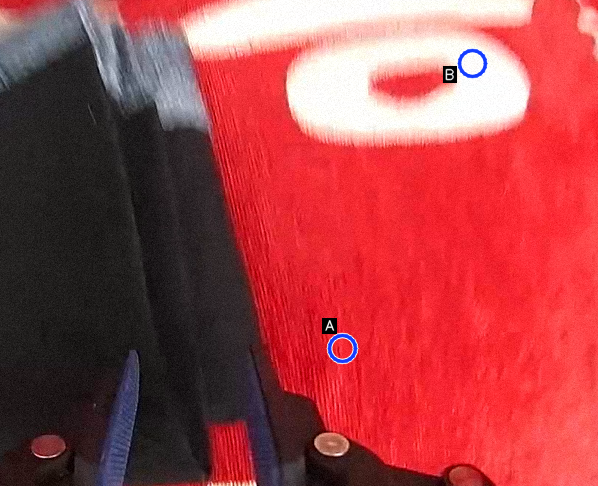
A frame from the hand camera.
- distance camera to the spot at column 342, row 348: 19.0 centimetres
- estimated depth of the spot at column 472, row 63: 21.3 centimetres
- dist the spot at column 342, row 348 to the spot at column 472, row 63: 15.5 centimetres
